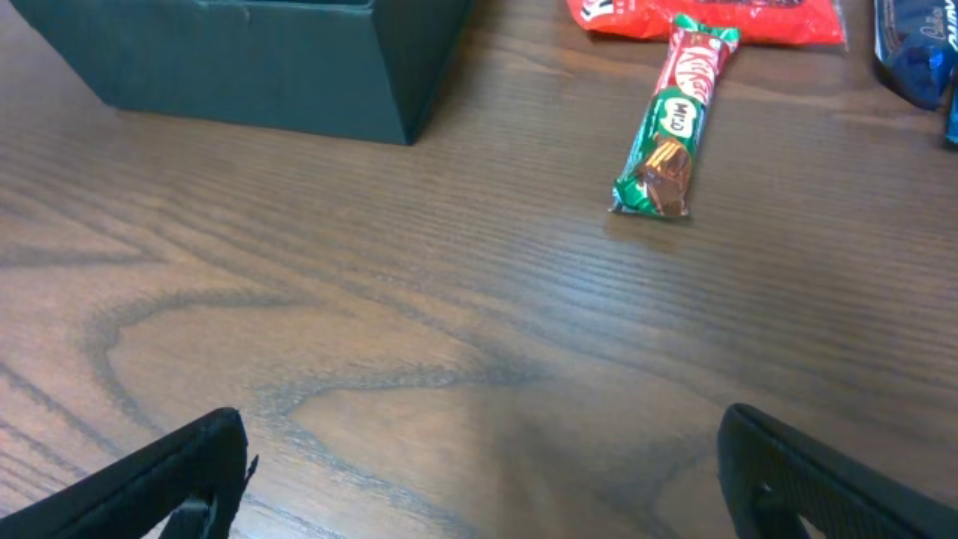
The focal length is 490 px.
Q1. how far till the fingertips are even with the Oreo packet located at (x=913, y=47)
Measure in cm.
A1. 19.3cm.

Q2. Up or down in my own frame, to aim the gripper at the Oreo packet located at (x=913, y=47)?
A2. Up.

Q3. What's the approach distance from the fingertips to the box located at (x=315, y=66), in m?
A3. 0.172m.

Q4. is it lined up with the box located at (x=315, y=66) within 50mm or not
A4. No.

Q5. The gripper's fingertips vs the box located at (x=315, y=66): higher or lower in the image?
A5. Lower.

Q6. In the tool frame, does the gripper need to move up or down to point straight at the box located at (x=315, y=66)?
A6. Up.

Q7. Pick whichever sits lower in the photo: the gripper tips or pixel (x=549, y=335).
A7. The gripper tips.

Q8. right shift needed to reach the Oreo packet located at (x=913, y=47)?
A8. Yes.

